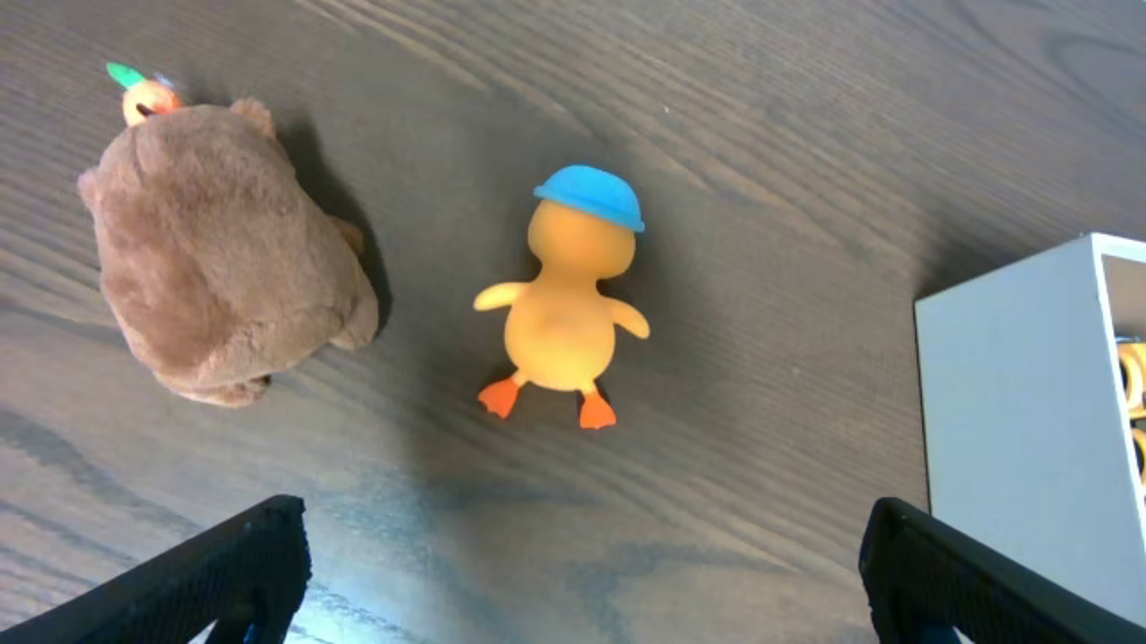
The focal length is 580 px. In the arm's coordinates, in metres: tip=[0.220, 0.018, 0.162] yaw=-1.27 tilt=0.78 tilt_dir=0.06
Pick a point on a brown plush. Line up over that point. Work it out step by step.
Brown plush: at (233, 279)
Spot straight below the gripper: (481, 511)
Offset right in the picture ≈ -0.091 m
Offset up in the picture ≈ 0.072 m
Picture right, in the arm's axes = (cos(yaw), sin(yaw)) = (cos(-1.27), sin(-1.27)) = (0.296, -0.955)
Picture up, in the arm's axes = (-sin(yaw), cos(yaw)) = (0.955, 0.296)
Move = offset right · picture right + offset up · picture up = -0.091 · (0.296, -0.955) + 0.072 · (0.955, 0.296) = (0.042, 0.108) m
Goal = tip + move = (0.220, 0.018) + (0.042, 0.108) = (0.262, 0.126) m
Length of the move = √(0.042² + 0.108²) = 0.116 m
Lined up already (within 0.02 m)? 0.116 ≥ 0.02, so no
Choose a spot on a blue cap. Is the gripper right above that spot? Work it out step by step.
Blue cap: at (582, 186)
Spot straight below the gripper: (481, 511)
Offset right in the picture ≈ 0.032 m
Offset up in the picture ≈ 0.138 m
Picture right, in the arm's axes = (cos(yaw), sin(yaw)) = (cos(-1.27), sin(-1.27)) = (0.296, -0.955)
Picture up, in the arm's axes = (-sin(yaw), cos(yaw)) = (0.955, 0.296)
Move = offset right · picture right + offset up · picture up = 0.032 · (0.296, -0.955) + 0.138 · (0.955, 0.296) = (0.141, 0.010) m
Goal = tip + move = (0.220, 0.018) + (0.141, 0.010) = (0.361, 0.028) m
Length of the move = √(0.141² + 0.010²) = 0.141 m
Lined up (within 0.02 m)? 0.141 ≥ 0.02, so no
